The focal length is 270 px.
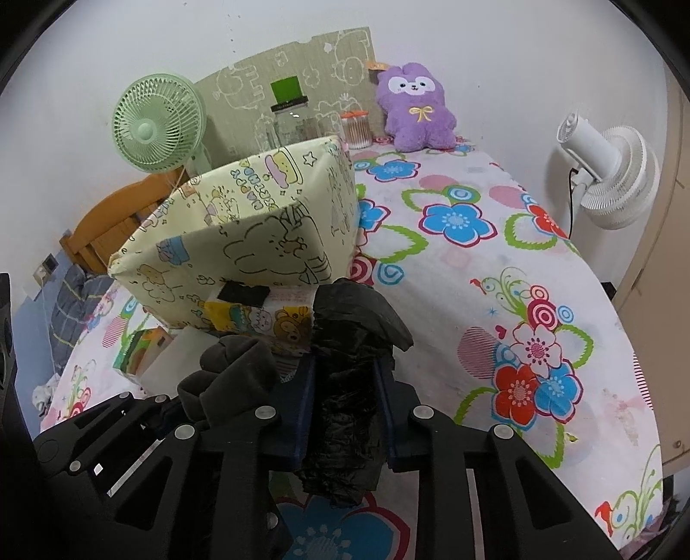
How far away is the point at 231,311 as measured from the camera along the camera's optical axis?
0.495ft

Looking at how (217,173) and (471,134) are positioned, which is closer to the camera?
(217,173)

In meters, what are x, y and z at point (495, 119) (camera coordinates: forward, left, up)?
(0.459, -0.369, 0.424)

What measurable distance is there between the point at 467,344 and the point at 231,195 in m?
0.282

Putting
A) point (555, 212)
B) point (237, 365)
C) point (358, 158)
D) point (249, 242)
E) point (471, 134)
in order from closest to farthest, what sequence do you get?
point (237, 365), point (249, 242), point (358, 158), point (471, 134), point (555, 212)

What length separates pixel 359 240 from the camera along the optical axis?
0.261 m

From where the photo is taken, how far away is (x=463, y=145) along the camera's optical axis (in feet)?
1.369

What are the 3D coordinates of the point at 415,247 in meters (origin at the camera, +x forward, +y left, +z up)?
(0.237, -0.067, 0.045)

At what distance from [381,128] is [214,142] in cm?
43.0

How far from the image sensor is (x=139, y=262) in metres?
0.154

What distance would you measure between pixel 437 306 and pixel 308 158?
0.185 meters

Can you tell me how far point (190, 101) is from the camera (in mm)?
315

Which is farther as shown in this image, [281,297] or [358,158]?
[358,158]

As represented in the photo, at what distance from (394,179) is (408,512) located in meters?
0.375

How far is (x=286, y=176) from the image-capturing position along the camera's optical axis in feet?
0.833

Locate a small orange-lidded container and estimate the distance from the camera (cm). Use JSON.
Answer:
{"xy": [355, 127], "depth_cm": 46.0}

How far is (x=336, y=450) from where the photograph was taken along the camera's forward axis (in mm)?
100

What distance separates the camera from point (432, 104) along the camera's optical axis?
1.228 feet

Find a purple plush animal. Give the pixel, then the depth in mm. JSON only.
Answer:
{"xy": [416, 107], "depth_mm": 379}
